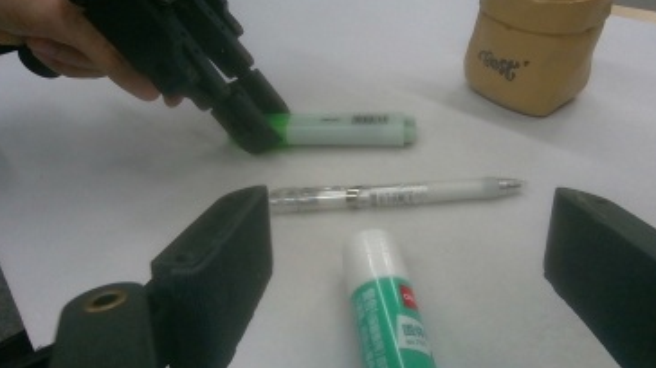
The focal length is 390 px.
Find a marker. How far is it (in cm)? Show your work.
Pixel: (366, 128)
Endpoints: (274, 129), (415, 129)
Span in pixels = 415 - 274 = 141 px
Real span ≈ 9.1 cm
Depth = focal length * real span / span in pixels = 390 * 9.1 / 141 = 25.2 cm
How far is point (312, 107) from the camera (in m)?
0.298
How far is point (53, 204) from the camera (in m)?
0.233
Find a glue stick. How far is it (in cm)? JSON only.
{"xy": [397, 361], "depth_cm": 12.7}
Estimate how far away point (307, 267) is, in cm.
18.9
